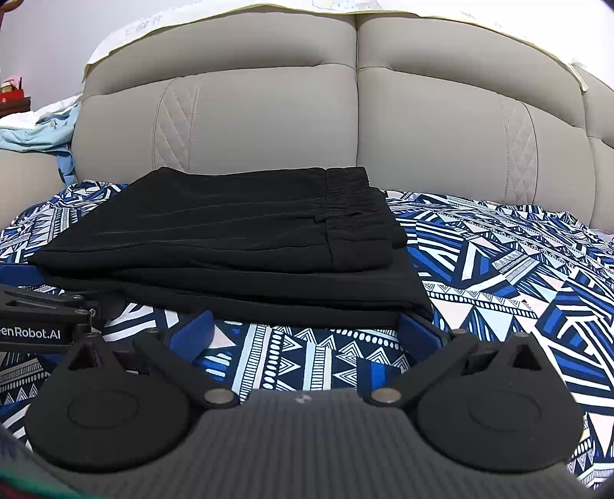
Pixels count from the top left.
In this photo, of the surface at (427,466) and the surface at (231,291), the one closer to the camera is the surface at (427,466).
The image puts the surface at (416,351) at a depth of 0.119 meters.
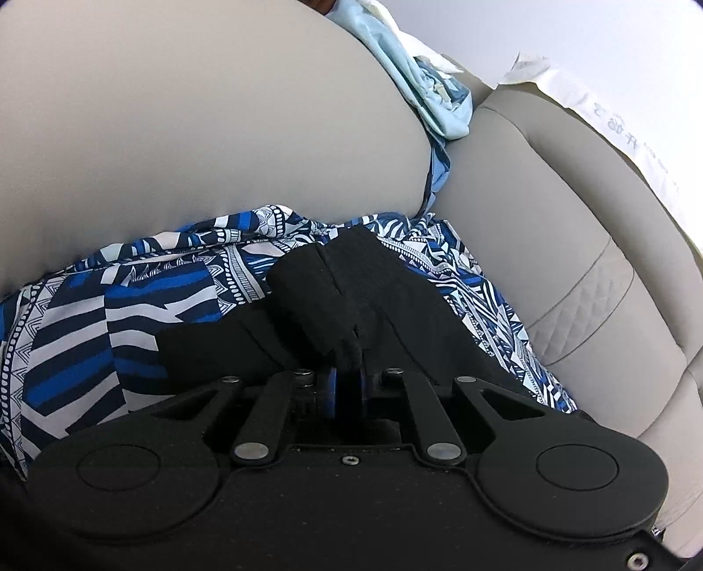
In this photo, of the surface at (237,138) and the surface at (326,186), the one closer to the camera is the surface at (237,138).
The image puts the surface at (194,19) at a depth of 0.140 meters.
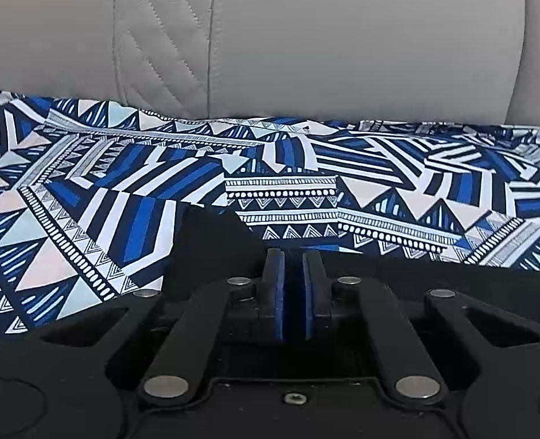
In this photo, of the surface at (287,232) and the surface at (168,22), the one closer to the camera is the surface at (287,232).
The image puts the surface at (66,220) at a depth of 0.230 meters.
